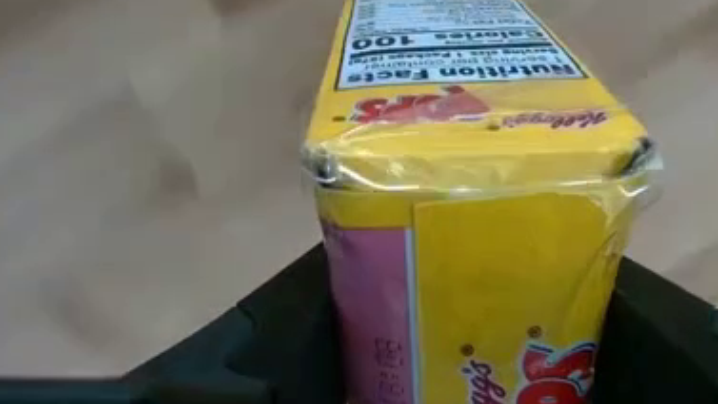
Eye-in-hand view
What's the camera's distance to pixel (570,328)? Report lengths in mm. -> 79 mm
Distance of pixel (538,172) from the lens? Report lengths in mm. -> 70 mm
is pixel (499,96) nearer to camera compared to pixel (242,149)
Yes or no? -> Yes
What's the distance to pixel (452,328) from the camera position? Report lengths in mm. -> 79 mm
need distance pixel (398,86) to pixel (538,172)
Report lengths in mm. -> 27 mm
